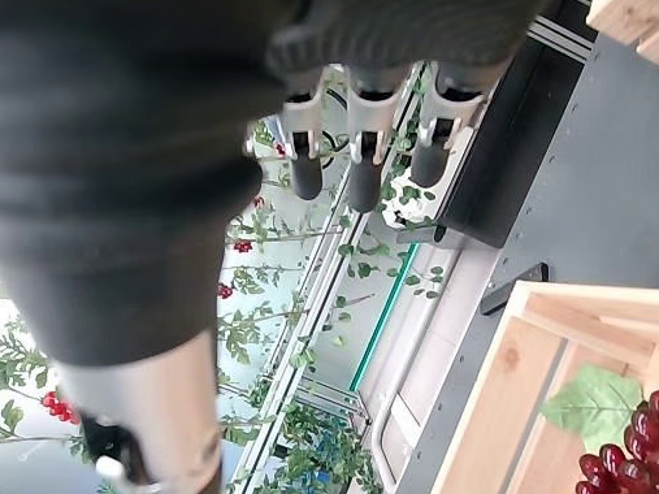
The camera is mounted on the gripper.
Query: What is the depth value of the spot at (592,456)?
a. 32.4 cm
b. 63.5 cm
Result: a
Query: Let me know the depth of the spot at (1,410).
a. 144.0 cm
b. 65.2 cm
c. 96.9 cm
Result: c
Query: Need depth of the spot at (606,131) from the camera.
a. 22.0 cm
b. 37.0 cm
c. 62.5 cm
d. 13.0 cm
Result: c
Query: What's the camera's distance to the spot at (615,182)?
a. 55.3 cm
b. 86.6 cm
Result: a
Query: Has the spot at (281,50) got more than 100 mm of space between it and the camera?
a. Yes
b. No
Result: b
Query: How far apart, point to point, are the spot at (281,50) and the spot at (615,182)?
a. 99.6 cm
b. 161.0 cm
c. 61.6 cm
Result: c
